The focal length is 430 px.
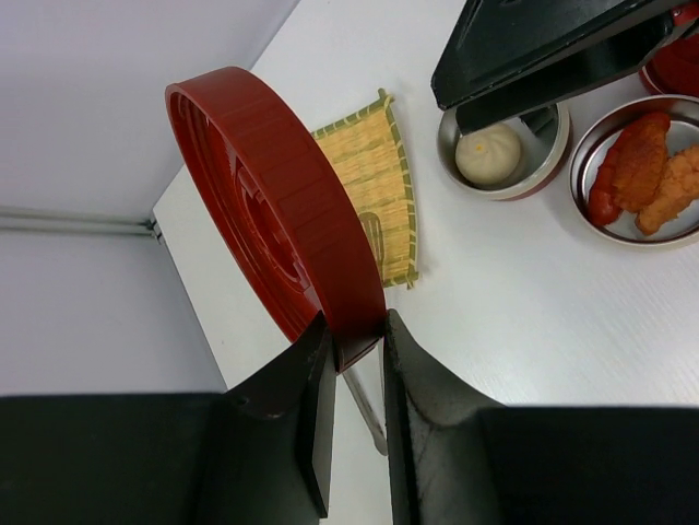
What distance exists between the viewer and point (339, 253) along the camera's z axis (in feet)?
0.370

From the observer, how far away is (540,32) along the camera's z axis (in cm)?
12.9

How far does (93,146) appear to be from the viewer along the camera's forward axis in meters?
0.619

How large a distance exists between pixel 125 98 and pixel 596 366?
652mm

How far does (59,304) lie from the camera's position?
0.630 meters

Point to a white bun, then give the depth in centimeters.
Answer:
(497, 153), 38.5 centimeters

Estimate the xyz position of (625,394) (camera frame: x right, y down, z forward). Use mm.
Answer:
(233, 113, 364)

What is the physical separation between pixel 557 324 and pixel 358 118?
31.2 cm

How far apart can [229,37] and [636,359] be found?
0.610m

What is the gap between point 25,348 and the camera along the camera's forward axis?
0.564 meters

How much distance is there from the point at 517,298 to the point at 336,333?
0.337 metres

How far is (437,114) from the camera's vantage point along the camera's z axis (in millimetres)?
461

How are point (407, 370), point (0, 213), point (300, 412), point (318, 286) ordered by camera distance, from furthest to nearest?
point (0, 213), point (318, 286), point (407, 370), point (300, 412)

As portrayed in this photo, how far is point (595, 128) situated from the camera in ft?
1.087

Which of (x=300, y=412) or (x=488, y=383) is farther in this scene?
(x=488, y=383)

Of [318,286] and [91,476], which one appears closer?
[91,476]

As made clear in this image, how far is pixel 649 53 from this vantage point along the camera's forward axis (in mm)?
169

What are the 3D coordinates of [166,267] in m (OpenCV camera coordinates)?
(-0.357, 0.008, 0.805)

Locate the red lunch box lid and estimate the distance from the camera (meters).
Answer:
[273, 202], 0.105 meters

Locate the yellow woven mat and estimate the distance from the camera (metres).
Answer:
(377, 186), 0.499 metres
